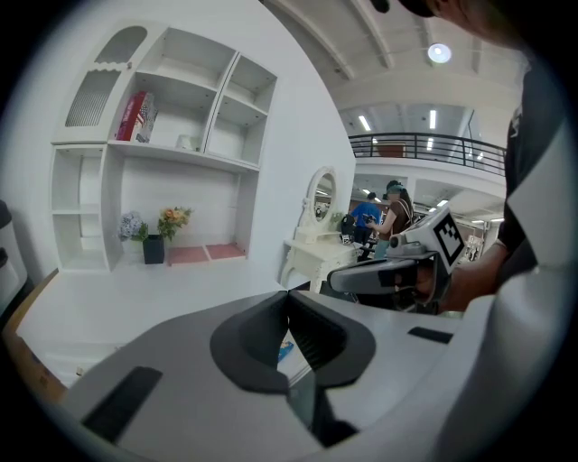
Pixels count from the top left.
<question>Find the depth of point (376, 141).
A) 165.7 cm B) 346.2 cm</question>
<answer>B</answer>
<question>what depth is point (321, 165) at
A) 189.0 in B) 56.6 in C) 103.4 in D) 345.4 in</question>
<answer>B</answer>
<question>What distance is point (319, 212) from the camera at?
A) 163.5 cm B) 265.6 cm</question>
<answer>A</answer>
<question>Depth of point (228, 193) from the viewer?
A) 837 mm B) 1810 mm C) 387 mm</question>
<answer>A</answer>
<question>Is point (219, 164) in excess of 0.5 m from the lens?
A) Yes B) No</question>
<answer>A</answer>
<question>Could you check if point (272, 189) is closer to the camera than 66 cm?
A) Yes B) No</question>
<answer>B</answer>
